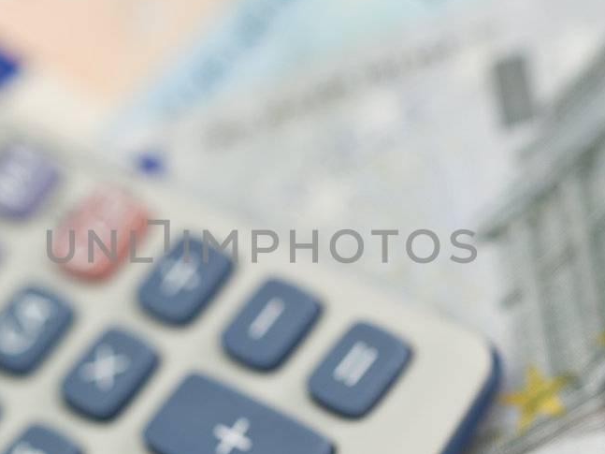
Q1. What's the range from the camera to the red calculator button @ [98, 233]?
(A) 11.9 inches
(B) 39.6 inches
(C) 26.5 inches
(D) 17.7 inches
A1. A

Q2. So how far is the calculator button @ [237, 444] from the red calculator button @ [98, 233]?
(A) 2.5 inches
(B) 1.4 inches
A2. B

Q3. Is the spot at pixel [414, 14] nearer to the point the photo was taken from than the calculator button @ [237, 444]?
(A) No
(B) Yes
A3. A

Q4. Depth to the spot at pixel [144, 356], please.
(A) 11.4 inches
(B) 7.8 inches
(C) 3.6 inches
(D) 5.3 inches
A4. A

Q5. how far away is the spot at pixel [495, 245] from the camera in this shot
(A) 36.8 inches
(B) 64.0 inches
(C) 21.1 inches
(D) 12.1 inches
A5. D

